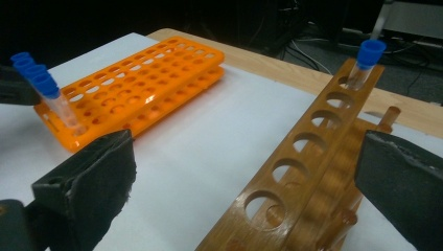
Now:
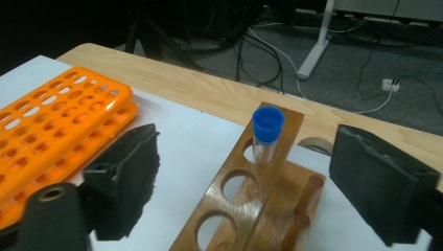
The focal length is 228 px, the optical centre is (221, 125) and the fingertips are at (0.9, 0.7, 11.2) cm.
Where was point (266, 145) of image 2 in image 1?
[364, 69]
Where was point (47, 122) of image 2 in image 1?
[162, 69]
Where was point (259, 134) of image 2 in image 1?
[364, 55]
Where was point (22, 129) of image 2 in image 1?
[144, 71]
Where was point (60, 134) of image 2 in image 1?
[173, 76]
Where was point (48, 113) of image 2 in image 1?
[161, 63]
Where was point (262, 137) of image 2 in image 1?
[365, 58]
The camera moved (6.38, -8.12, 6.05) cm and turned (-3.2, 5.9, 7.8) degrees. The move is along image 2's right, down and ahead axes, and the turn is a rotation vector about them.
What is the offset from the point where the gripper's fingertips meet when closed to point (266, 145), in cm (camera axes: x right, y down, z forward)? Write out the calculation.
Match in image 1: (364, 69)
Lens distortion: small
Corrected for the turn = (364, 69) rotated by (3.2, -5.9, -7.8) degrees = (326, 42)
Parallax in y = 42 - 145 = -103 px
Pixels from centre = 42 - 125 = -83 px
Depth = (focal length × move down - pixels from centre × move ahead) / parallax = (228 × (-8.12) - (-83) × 6.05) / (-103) = (-1851.36 - (-502.15)) / (-103) = -1349.21 / (-103) = 13.1 cm
Right of the camera = (x - centre x) × depth / focal length = (266 - 221) × 13.1 / 228 = 2.6 cm
Down from the camera = (y - centre y) × depth / focal length = (145 - 125) × 13.1 / 228 = 1.1 cm
Offset = (right, down, depth) - fingertips = (2.6, 1.1, 13.1) - (0.9, 0.7, 11.2) = (1.7, 0.4, 1.9) cm
Between the fingers? no
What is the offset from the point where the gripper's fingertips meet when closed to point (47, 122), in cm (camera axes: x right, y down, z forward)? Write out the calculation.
Match in image 1: (162, 69)
Lens distortion: small
Corrected for the turn = (162, 69) rotated by (3.2, -5.9, -7.8) degrees = (127, 64)
Parallax in x = 127 - 47 = 80 px
Pixels from centre = 127 - 221 = -94 px
Depth = (focal length × move right - pixels from centre × move ahead) / parallax = (228 × 6.38 - (-94) × 6.05) / 80 = (1454.64 - (-568.7)) / 80 = 2023.34 / 80 = 25.3 cm
Right of the camera ≈ -19.5 cm
Down from the camera ≈ -0.2 cm
Offset = (right, down, depth) - fingertips = (-19.5, -0.2, 25.3) - (0.9, 0.7, 11.2) = (-20.4, -0.9, 14.1) cm
Between the fingers? no
